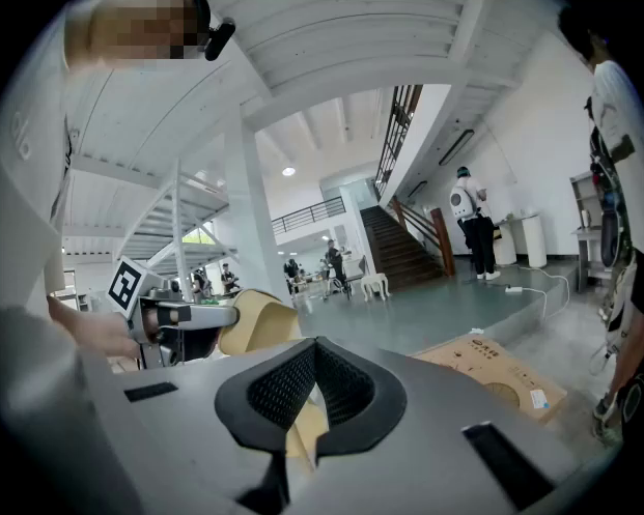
more distant: point (x=393, y=124) or the container @ (x=254, y=315) - Point (x=393, y=124)
point (x=385, y=241) depth value - 413 cm
depth of point (x=281, y=212) - 689 cm
